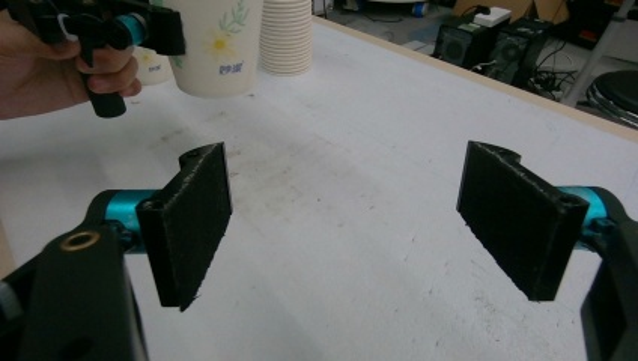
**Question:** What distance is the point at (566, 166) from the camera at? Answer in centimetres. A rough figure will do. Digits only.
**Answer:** 32

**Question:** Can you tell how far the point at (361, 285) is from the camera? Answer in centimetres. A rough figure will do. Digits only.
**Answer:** 22

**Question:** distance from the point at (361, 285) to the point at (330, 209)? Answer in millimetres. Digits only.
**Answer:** 69

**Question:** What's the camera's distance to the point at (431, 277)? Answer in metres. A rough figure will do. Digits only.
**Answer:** 0.22

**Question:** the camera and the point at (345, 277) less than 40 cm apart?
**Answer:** Yes

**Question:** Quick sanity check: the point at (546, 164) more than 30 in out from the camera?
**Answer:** No

